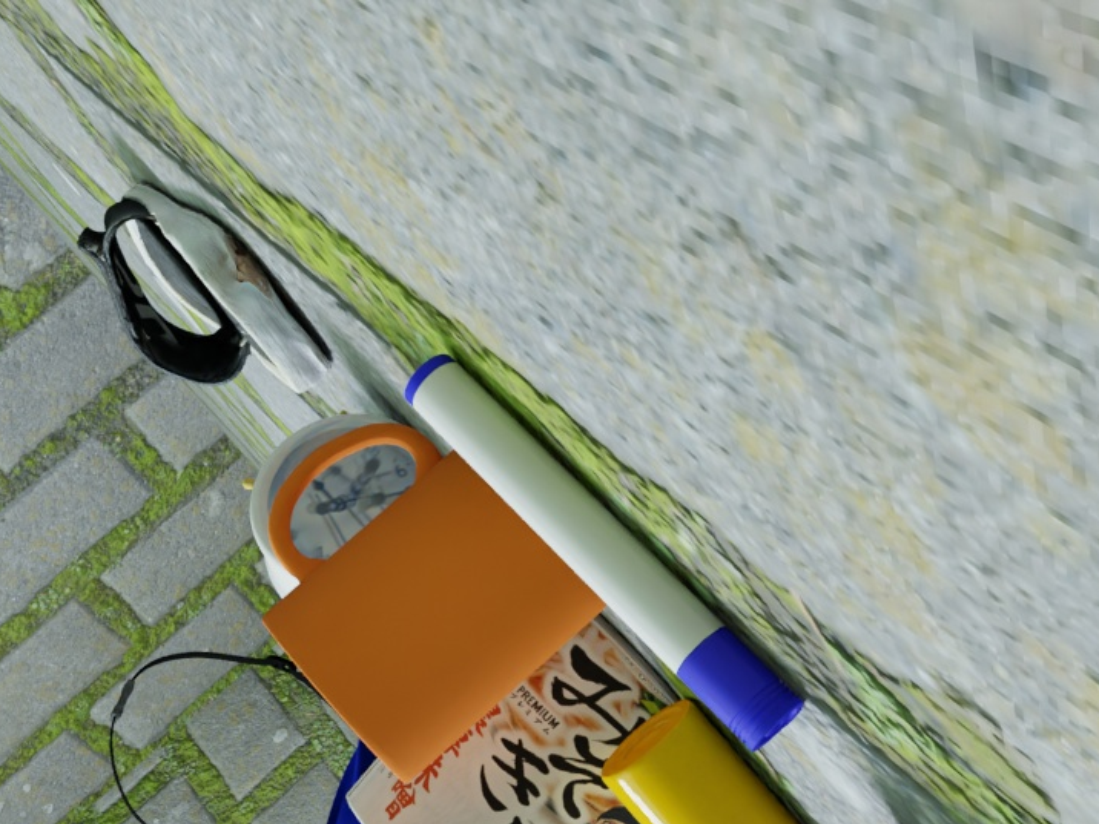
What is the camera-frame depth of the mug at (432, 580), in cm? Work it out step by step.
Edges: (294, 466), (508, 696)
True size across the line of sight ≈ 11.1 cm
Size in the image = √((508 − 294)² + (696 − 466)²) = 314 px
Focal length ≈ 1410 px
Depth = focal length × true size / size in the image = 1410 × 11.1 / 314 = 49.8 cm
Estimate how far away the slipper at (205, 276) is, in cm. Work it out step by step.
Edges: (130, 188), (307, 390)
True size across the line of sight ≈ 13.8 cm
Size in the image = √((307 − 130)² + (390 − 188)²) = 269 px
Depth = focal length × true size / size in the image = 1410 × 13.8 / 269 = 72.3 cm
